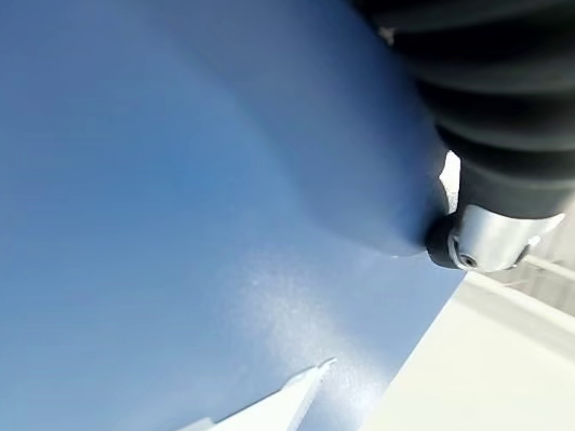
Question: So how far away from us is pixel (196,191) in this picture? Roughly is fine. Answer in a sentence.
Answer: Pixel (196,191) lies at roughly 7 cm from the camera.

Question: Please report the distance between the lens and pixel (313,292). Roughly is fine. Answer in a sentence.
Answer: Pixel (313,292) is at a depth of 10 cm.

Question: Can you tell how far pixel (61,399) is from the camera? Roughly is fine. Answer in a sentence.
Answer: As far as I can tell, pixel (61,399) is 7 cm from the camera.

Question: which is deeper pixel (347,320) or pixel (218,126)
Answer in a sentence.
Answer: Checking pixel (347,320) against pixel (218,126), the farther from the camera turns out to be pixel (347,320).

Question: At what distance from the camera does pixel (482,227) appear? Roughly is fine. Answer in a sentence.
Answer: As far as I can tell, pixel (482,227) is 9 cm from the camera.

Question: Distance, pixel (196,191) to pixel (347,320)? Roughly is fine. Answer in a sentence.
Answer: In the real scene, pixel (196,191) and pixel (347,320) are separated by 8 cm, point to point.

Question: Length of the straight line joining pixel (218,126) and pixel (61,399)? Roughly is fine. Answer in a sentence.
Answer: Pixel (61,399) lies at a distance from pixel (218,126) of about 6 cm.

